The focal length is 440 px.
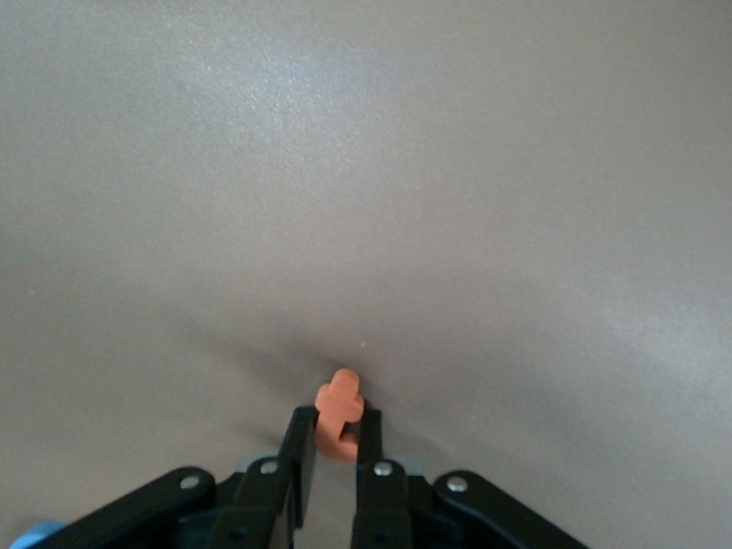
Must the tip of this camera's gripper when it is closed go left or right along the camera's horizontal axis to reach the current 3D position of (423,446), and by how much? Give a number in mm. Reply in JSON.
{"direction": "right", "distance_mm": 31}

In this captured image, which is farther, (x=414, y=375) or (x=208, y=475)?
(x=414, y=375)

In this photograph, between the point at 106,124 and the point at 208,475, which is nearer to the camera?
the point at 208,475

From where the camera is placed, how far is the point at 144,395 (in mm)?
161

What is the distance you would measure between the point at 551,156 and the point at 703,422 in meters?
0.110

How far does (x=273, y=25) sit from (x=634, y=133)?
4.98 inches

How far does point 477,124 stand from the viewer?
0.489 ft

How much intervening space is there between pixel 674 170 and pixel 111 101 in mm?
194

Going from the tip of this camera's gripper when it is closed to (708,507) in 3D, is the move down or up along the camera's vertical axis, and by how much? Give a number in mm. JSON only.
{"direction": "down", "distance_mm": 25}

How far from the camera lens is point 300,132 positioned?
5.93 inches

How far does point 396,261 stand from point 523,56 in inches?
3.16

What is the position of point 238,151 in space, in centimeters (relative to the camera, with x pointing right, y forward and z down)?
(-4.5, 15.2, -4.3)

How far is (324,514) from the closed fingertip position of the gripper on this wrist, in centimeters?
2.9

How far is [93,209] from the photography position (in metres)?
0.155

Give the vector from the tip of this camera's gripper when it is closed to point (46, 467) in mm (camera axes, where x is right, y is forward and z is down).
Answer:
(-110, 1, 12)

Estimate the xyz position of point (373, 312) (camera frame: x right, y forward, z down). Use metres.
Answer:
(0.002, 0.156, 0.013)

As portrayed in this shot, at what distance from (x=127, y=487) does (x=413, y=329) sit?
0.402 feet

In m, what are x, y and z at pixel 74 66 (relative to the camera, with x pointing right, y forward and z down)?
(-0.101, 0.150, -0.072)

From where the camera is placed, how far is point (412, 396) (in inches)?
6.25

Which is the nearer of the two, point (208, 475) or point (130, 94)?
point (208, 475)

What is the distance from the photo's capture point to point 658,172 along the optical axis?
0.149m

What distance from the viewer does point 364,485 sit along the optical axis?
4.40 inches

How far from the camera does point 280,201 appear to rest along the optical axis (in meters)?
0.153

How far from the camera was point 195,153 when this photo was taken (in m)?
0.152

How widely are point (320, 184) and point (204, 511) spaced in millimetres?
102
